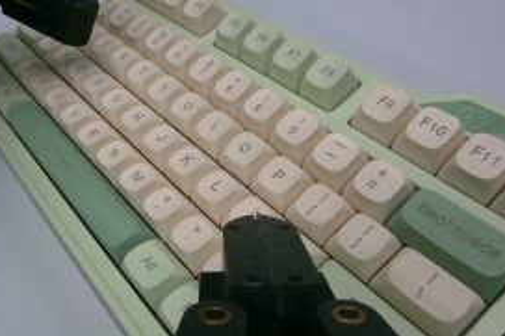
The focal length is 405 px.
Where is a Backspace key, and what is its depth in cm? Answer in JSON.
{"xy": [461, 244], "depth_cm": 11.8}
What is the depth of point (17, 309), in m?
0.17
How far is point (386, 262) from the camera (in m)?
0.12
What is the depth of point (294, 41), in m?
0.17
